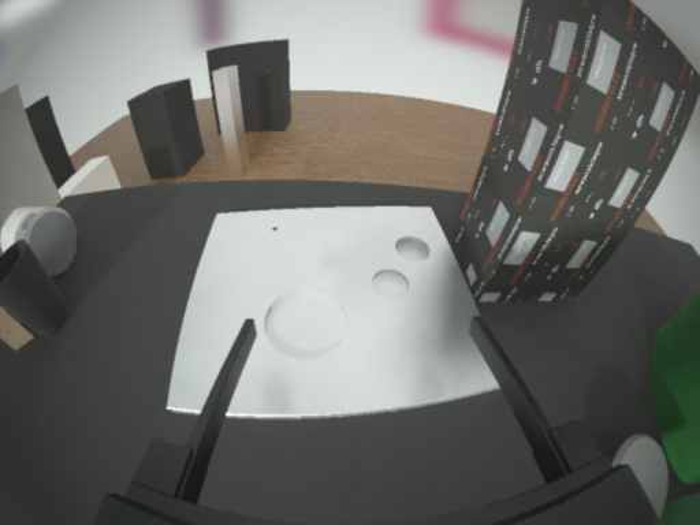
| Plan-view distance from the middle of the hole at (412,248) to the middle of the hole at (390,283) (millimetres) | 43 |
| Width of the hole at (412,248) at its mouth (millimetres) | 29 |
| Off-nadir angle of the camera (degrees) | 42 |
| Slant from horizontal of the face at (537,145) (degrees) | 90 |
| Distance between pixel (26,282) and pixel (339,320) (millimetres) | 251 |
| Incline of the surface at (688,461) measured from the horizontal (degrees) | 89 |
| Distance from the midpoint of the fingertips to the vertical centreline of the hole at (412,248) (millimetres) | 106 |
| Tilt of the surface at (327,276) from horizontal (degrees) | 0 |
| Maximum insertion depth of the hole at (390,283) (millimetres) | 4 |
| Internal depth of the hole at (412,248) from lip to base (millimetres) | 7 |
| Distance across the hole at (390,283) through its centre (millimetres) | 27 |
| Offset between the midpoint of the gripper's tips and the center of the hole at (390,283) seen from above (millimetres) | 63 |
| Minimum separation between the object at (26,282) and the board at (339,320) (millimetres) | 139 |
